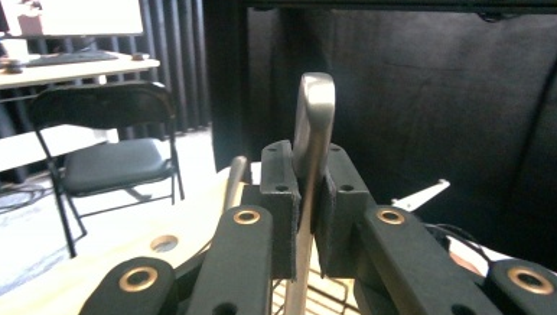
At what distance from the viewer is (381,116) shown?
129.6 centimetres

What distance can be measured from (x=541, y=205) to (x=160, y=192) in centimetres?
170.6

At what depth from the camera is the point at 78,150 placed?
127.0 cm

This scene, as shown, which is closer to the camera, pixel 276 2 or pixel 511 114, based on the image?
pixel 511 114

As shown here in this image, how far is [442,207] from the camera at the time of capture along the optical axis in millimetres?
1232

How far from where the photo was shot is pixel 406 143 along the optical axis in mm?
1255

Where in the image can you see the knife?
[312,106]

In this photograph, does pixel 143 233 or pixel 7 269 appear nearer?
pixel 143 233

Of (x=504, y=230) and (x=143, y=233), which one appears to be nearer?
(x=143, y=233)

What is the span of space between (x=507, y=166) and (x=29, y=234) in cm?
202.5

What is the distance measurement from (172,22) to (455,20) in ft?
6.196

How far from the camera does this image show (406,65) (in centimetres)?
117.6

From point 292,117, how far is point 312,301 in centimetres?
125.7

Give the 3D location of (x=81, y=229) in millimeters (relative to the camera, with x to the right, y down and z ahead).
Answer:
(-918, 333, 1429)

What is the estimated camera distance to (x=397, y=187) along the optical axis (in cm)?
133.3

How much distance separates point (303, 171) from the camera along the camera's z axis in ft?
0.290

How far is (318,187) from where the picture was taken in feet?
0.294

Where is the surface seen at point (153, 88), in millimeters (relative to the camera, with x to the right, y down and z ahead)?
(-402, -221, 997)
